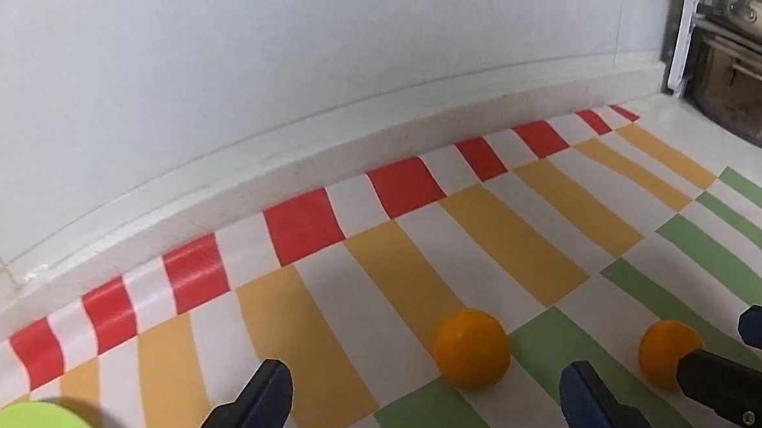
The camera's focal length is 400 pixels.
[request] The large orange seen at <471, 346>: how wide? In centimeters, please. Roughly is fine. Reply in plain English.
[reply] The large orange seen at <471, 346> is approximately 3 centimeters in width.
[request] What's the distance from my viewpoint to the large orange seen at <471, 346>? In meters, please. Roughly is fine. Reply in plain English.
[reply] The depth of the large orange seen at <471, 346> is 0.16 meters.
